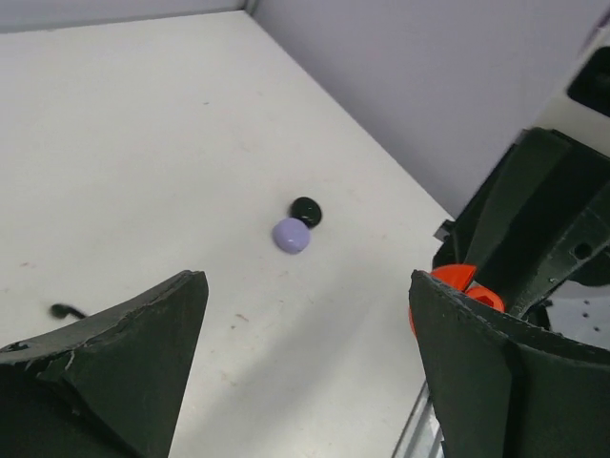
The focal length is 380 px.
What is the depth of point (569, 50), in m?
0.563
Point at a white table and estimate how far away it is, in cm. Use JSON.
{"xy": [143, 143], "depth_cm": 48.0}
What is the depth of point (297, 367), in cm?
42.4
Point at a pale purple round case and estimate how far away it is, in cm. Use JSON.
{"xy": [291, 235], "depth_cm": 49.6}
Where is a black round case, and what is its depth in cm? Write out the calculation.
Location: (306, 210)
Edges: (293, 203), (320, 219)
Size in pixels = sqrt((320 - 293)^2 + (219 - 203)^2) = 31 px
Actual size ≈ 4.7 cm
Distance = focal length * actual size / size in pixels = 380 * 4.7 / 31 = 57.6 cm
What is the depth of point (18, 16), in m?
0.482
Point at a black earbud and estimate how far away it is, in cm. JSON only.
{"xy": [65, 310], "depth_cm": 33.6}
